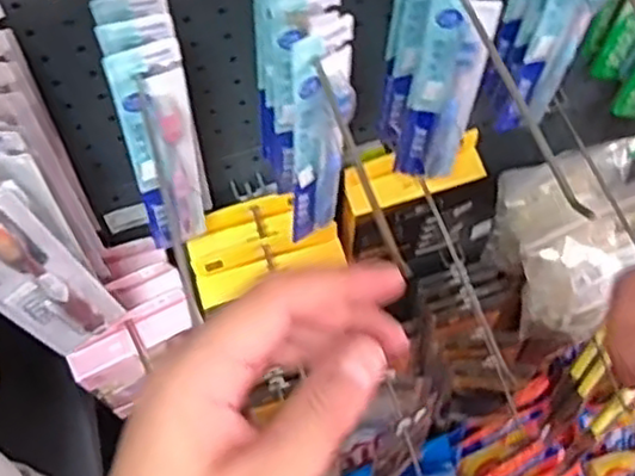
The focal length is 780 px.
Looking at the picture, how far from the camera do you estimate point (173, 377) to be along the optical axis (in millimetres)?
272

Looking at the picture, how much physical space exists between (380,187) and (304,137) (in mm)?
218

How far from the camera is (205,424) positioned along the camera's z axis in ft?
0.875

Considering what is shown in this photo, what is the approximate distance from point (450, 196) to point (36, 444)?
0.449 m

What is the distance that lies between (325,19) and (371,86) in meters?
0.158

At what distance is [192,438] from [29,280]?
0.296 meters

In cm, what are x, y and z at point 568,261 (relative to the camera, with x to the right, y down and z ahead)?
(23.7, 2.2, 73.9)

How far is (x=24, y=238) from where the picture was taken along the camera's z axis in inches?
19.13

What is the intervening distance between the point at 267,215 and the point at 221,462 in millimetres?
465

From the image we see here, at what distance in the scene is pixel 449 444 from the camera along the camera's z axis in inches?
49.04

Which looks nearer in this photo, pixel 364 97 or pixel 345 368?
pixel 345 368

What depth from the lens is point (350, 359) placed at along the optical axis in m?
0.272

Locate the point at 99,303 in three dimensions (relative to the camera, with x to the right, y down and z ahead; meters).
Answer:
(-0.164, 0.049, 0.591)

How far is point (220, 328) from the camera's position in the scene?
277 millimetres

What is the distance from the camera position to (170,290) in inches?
27.92

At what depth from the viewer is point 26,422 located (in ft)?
2.299

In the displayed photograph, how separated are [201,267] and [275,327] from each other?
42.1 centimetres

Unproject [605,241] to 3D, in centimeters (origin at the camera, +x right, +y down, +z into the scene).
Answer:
(27.2, 0.3, 73.6)

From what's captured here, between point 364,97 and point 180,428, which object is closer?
point 180,428

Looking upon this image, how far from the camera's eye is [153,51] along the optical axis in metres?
0.450
